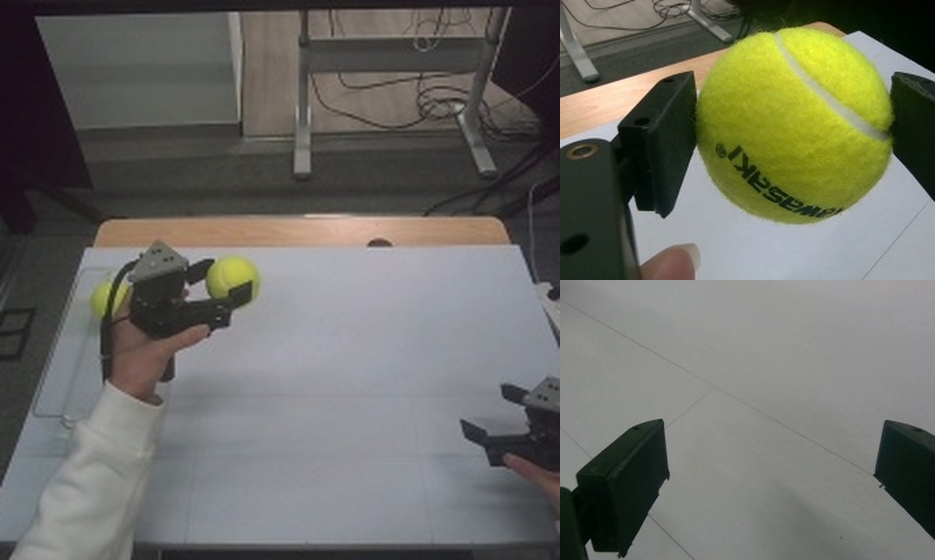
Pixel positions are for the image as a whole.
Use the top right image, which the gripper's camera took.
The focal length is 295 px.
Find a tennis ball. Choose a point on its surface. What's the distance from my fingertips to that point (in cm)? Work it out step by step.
Where the fingertips would meet: pixel (786, 105), depth ≈ 10.8 cm
Tennis ball: pixel (790, 123), depth ≈ 8.4 cm
Forward = object depth - fingertip depth = 8.4 - 10.8 = -2.4 cm
Right of the fingertips ≈ 0.0 cm
Down from the fingertips ≈ 0.6 cm
Total distance = sqrt(forward^2 + right^2 + down^2) = sqrt((-2.4)^2 + 0.0^2 + 0.6^2) = 2.5 cm
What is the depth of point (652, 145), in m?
0.07
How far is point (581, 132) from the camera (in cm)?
35.5
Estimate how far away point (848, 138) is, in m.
0.09
